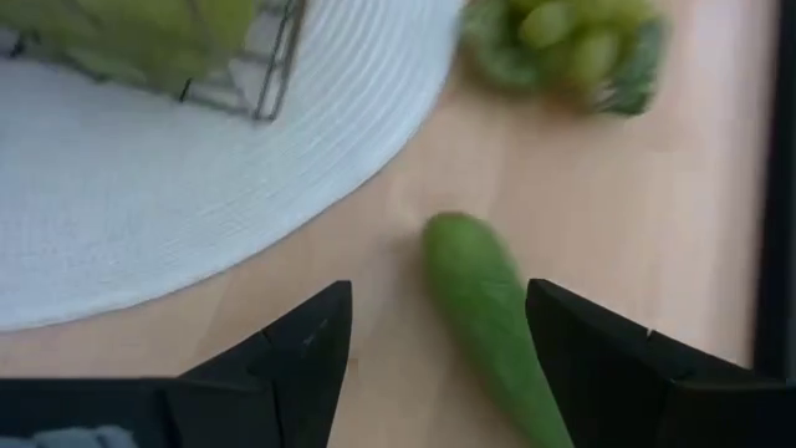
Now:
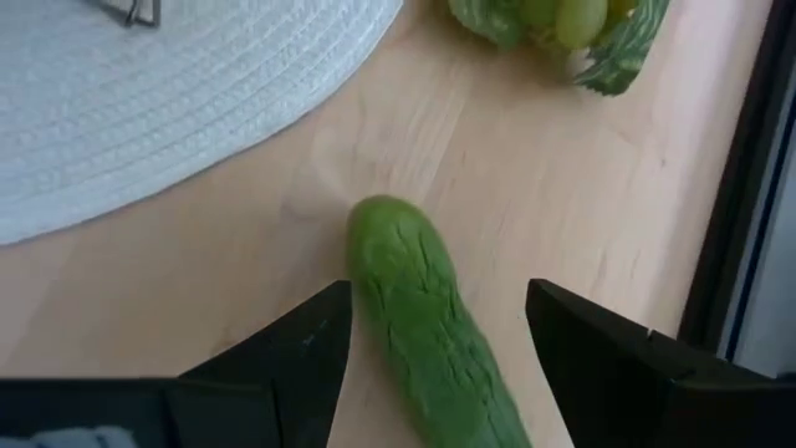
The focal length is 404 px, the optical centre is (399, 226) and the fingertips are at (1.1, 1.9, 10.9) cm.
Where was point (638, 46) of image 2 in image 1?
[648, 73]
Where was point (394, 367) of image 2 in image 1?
[475, 353]
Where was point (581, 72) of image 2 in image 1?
[603, 102]
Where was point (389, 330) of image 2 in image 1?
[467, 321]
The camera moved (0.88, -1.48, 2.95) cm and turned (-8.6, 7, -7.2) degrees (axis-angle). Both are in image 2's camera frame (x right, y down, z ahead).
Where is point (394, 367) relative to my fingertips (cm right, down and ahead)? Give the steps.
Same point in image 1: (475, 353)
Lens distortion: small
Without the rotation = (475, 353) rotated by (8.6, -7, 7.2) degrees = (411, 293)
Parallax in y = 293 - 367 = -74 px
Pixels from centre = 293 - 226 = 67 px
Depth = (focal length · move down - pixels from centre · move ahead) / parallax = (404 · (-1.48) - 67 · 2.95) / (-74) = (-597.92 - 197.65) / (-74) = -795.57 / (-74) = 10.8 cm
Right of the camera = (x - centre x) · depth / focal length = (394 - 399) · 10.8 / 404 = -0.1 cm
Down from the camera = (y - centre y) · depth / focal length = (367 - 226) · 10.8 / 404 = 3.8 cm
Offset = (right, down, depth) - fingertips = (-0.1, 3.8, 10.8) - (1.1, 1.9, 10.9) = (-1.2, 1.9, -0.1) cm
Would closing now pinch that exact spot? maybe
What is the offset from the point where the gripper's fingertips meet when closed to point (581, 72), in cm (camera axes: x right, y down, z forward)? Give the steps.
Same point in image 1: (603, 102)
Lens distortion: small, but the parallax is too slight for a reliable depth
Estimated depth ≈ 17.0 cm
Right of the camera = (x - centre x) · depth / focal length = (581 - 399) · 17.0 / 404 = 7.7 cm
Down from the camera = (y - centre y) · depth / focal length = (72 - 226) · 17.0 / 404 = -6.5 cm
Offset = (right, down, depth) - fingertips = (7.7, -6.5, 17.0) - (1.1, 1.9, 10.9) = (6.6, -8.4, 6.1) cm
Would closing now pinch that exact spot? no
